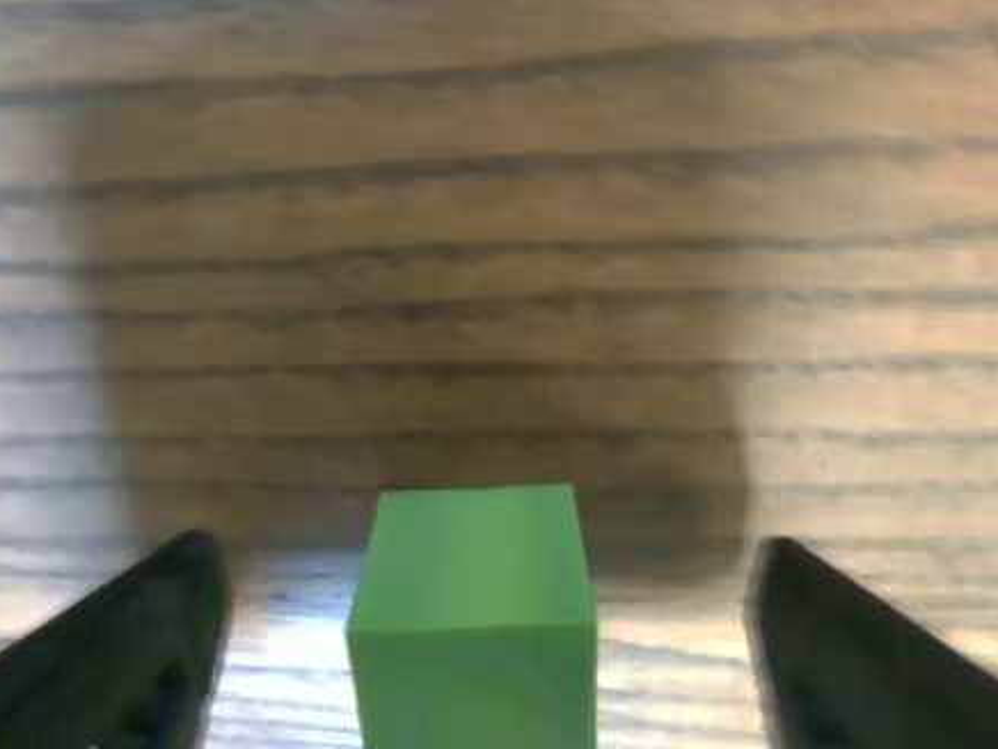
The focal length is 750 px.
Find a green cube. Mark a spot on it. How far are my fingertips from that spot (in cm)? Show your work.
Where the fingertips would meet: at (486, 575), depth ≈ 9.9 cm
Green cube: at (474, 631), depth ≈ 7.3 cm
Forward = object depth − fingertip depth = 7.3 − 9.9 = -2.6 cm
Right of the fingertips ≈ -0.1 cm
Down from the fingertips ≈ -0.3 cm
Total distance = √(forward² + right² + down²) = √((-2.6)² + (-0.1)² + (-0.3)²) = 2.6 cm
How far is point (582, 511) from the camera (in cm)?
10.6
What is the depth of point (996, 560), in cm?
10.9
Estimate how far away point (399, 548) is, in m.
0.084
